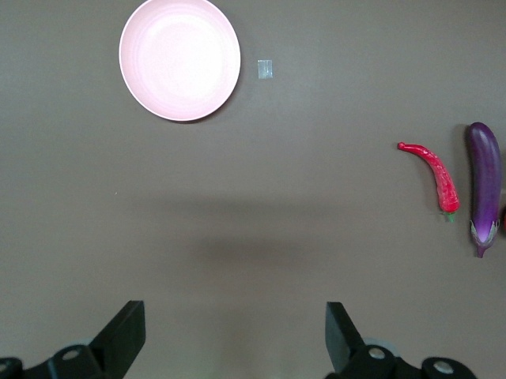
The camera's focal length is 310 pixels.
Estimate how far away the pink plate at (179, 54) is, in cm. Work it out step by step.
True size ≈ 19.6 cm
Edge pixels: (119, 60), (239, 60)
Size in pixels = 239 − 119 = 120 px
Depth = focal length × true size / size in pixels = 310 × 19.6 / 120 = 50.6 cm
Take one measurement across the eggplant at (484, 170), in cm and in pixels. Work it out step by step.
True size ≈ 22.5 cm
Edge pixels: (483, 124), (487, 247)
Size in pixels = √((487 − 483)² + (247 − 124)²) = 123 px
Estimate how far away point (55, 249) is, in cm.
58.7
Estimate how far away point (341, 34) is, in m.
0.510
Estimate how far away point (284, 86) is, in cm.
52.7
